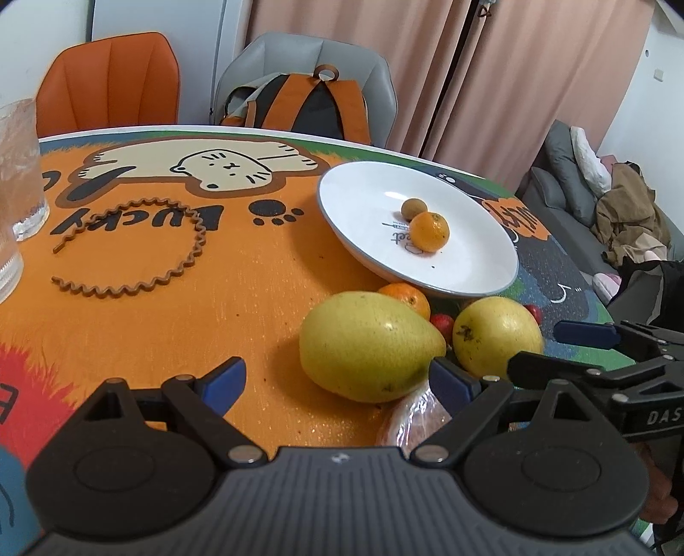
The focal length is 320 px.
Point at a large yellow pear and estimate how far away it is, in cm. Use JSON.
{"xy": [369, 348], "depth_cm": 15.1}
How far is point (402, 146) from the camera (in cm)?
158.8
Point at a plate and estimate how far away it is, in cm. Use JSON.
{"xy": [362, 197], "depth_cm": 32.6}
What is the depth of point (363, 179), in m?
0.333
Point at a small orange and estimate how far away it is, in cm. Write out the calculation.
Position in the image: (417, 296)
Edge pixels: (388, 285), (430, 308)
Size in the image = sqrt((430 - 388)^2 + (308 - 285)^2) = 48 px
Physical size ≈ 3.4 cm
Distance from the camera = focal length * physical size / size in the image = 320 * 3.4 / 48 = 22.7 cm
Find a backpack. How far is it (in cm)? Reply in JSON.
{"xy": [300, 103], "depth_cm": 65.4}
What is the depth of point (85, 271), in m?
0.195
